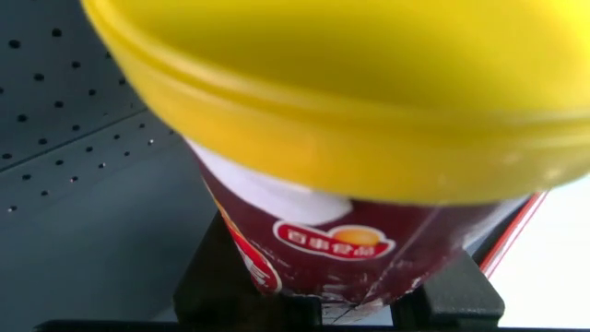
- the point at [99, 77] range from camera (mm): 231
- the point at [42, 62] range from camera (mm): 201
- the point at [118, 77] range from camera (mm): 240
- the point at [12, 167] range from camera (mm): 226
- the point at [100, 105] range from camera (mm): 244
